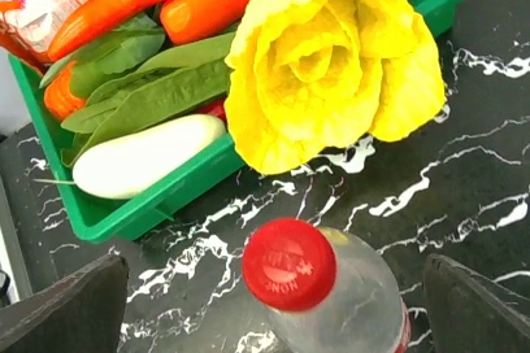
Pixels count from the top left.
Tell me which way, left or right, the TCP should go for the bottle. Right
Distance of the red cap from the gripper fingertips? 0.8 inches
